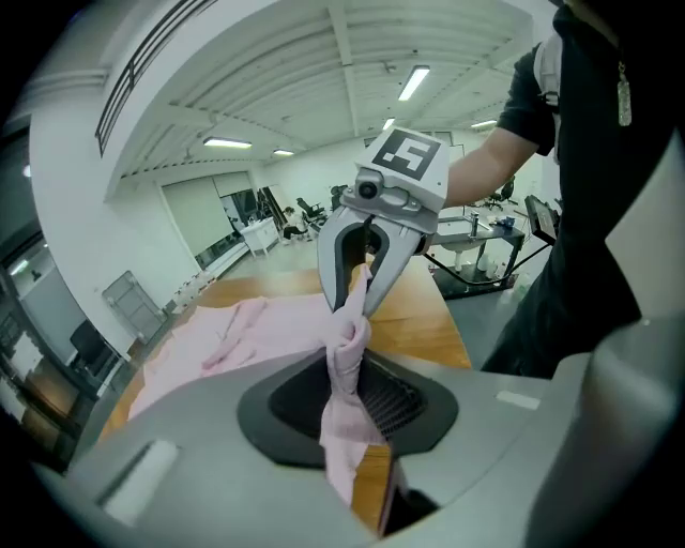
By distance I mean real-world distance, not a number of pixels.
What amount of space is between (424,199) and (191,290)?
4.027m

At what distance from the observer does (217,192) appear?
3.709m

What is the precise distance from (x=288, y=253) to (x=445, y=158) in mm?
3920

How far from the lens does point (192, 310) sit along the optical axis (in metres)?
0.564

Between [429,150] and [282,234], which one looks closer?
[429,150]

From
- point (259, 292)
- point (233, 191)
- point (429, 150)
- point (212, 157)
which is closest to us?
point (429, 150)

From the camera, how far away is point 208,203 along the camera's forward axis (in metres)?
3.413

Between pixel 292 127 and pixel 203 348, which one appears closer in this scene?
pixel 203 348

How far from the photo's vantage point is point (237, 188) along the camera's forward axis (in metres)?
4.437

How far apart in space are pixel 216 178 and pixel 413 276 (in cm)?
564.3

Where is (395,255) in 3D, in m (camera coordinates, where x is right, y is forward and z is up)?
(0.048, 0.135, 0.014)

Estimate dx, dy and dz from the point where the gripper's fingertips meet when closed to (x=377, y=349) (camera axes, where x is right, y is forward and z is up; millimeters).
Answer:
(63, 178, -97)

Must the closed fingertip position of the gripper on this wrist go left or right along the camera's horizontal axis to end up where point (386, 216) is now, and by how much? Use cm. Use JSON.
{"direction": "right", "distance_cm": 3.7}

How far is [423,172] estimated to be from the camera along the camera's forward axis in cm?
12.1

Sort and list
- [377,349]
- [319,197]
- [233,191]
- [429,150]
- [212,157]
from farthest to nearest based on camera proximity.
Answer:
1. [319,197]
2. [233,191]
3. [212,157]
4. [377,349]
5. [429,150]

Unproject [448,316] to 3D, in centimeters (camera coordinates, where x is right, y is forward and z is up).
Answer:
(23.9, 30.9, -10.0)

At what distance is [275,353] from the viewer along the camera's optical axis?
0.317 meters

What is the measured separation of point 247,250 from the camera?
14.693 ft

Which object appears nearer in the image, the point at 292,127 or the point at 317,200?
the point at 292,127

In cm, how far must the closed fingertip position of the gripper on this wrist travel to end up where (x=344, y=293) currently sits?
4.2

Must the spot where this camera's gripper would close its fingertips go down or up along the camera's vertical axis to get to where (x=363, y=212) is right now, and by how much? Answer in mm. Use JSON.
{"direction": "up", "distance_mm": 113}

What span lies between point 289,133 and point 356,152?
2.612 meters

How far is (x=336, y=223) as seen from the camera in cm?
15.8

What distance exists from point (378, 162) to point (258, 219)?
5500 millimetres

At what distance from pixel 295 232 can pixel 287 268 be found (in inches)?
61.64

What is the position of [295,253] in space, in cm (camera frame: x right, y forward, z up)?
(-103.8, 368.8, 41.8)

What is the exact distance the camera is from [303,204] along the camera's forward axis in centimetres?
529.5
